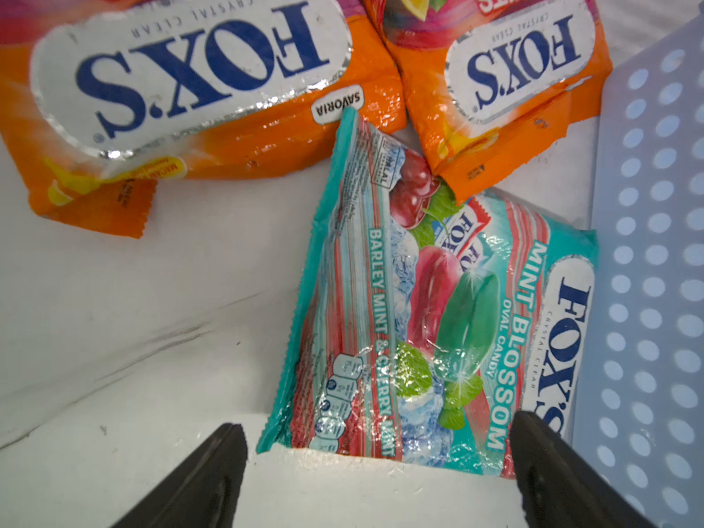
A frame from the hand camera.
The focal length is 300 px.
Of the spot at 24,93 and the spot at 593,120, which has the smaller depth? spot at 24,93
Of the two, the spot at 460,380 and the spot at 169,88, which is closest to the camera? spot at 169,88
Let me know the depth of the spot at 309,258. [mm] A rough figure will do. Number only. 116
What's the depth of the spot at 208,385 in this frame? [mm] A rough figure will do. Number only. 127
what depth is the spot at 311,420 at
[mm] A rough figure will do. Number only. 121
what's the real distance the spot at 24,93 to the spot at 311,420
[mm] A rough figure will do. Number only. 132
